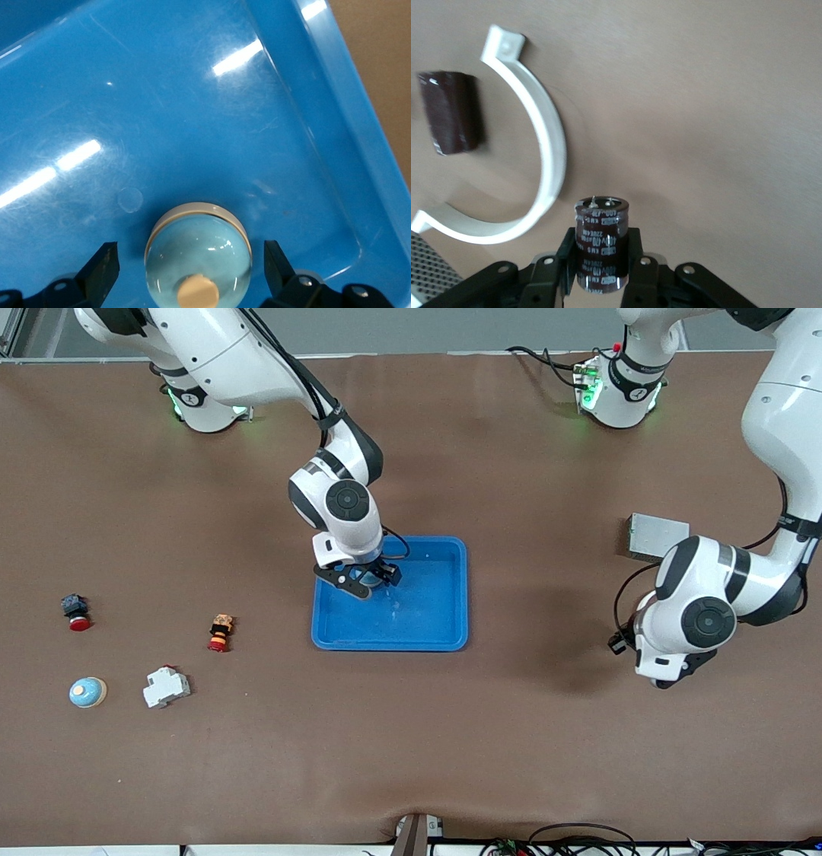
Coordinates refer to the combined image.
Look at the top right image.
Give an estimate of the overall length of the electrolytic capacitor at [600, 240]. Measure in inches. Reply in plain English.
I'd put the electrolytic capacitor at [600, 240] at 2.0 inches.

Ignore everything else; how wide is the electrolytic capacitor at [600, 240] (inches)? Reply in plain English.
Something like 1.1 inches.

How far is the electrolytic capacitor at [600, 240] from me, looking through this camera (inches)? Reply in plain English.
I'd say 5.0 inches.

